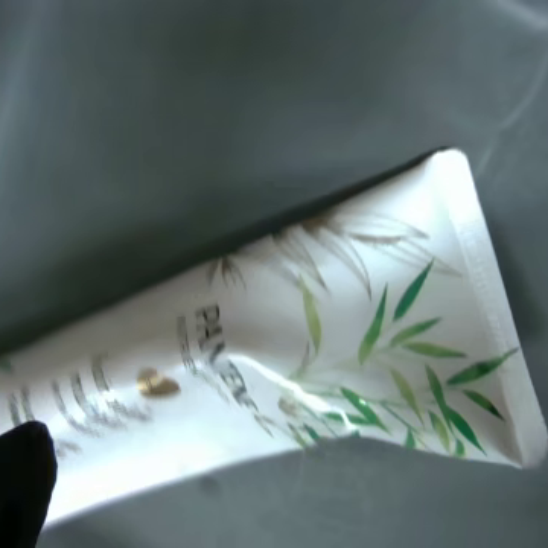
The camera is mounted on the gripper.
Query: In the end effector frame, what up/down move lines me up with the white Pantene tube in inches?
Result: Should be 0.3 inches up.
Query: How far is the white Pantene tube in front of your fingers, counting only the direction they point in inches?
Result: Around 1.1 inches to go.
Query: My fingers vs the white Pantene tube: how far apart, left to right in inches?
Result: Around 0.3 inches to the right.
